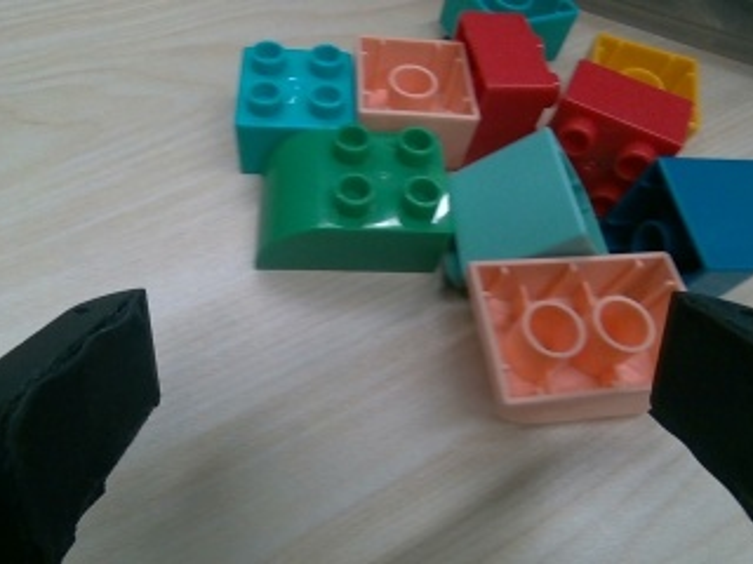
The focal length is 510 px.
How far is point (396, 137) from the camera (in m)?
0.134
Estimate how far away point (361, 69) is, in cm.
13.9
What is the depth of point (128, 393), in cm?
7.7
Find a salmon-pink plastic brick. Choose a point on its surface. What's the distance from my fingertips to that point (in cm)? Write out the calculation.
Where the fingertips would meet: pixel (400, 316), depth ≈ 11.4 cm
Salmon-pink plastic brick: pixel (570, 311), depth ≈ 10.9 cm
Ahead = object depth - fingertip depth = 10.9 - 11.4 = -0.5 cm
Right of the fingertips ≈ 3.6 cm
Down from the fingertips ≈ -0.1 cm
Straight-line distance = √(ahead² + right² + down²) = √((-0.5)² + 3.6² + (-0.1)²) = 3.6 cm
